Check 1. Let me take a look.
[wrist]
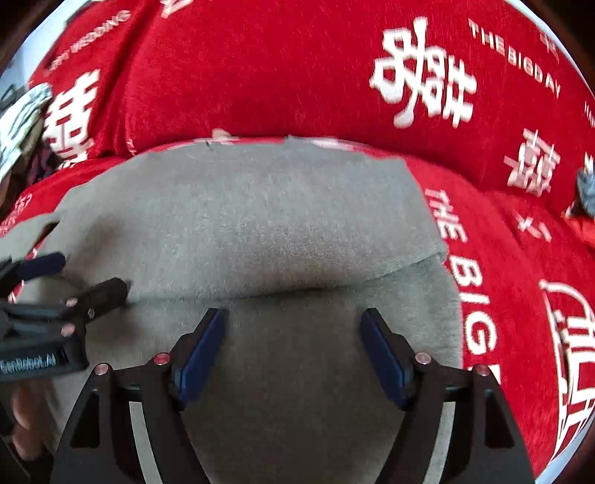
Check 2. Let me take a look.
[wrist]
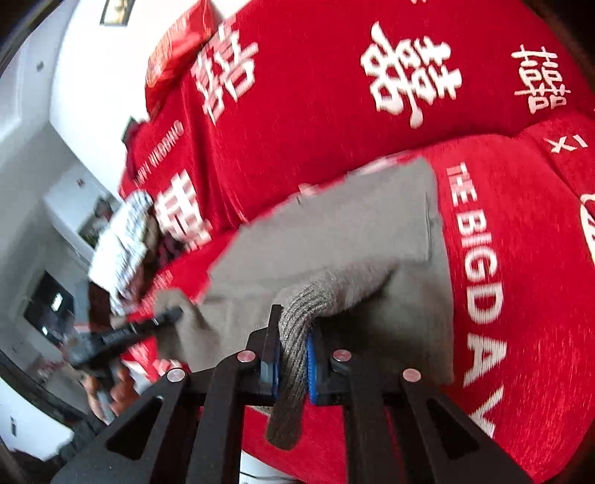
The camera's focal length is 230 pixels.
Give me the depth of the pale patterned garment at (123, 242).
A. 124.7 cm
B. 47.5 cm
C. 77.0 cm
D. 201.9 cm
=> C
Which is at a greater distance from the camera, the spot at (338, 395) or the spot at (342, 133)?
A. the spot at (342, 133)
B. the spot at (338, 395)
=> A
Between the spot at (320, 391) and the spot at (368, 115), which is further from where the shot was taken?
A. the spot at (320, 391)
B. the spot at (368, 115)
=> B
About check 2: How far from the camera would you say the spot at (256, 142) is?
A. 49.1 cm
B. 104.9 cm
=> A
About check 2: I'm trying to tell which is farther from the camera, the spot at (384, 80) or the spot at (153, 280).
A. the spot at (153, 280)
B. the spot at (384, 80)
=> A
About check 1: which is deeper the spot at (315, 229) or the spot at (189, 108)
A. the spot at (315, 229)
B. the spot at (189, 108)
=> B
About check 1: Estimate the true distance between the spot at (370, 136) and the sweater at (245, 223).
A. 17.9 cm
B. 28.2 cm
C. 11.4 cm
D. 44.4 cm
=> B
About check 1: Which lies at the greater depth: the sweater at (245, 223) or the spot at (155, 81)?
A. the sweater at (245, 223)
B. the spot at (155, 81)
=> B
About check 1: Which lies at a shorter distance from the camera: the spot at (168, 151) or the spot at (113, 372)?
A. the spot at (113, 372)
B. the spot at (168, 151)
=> A
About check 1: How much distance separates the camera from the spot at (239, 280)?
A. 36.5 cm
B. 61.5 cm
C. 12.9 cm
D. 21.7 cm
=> C
